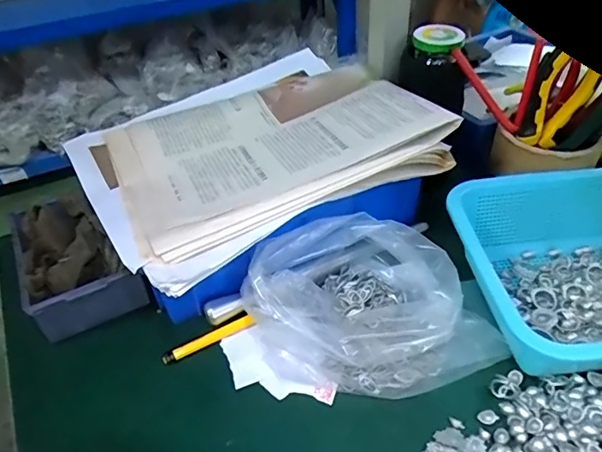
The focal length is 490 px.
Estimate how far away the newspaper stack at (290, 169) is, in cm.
44.7
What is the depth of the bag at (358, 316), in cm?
39.1
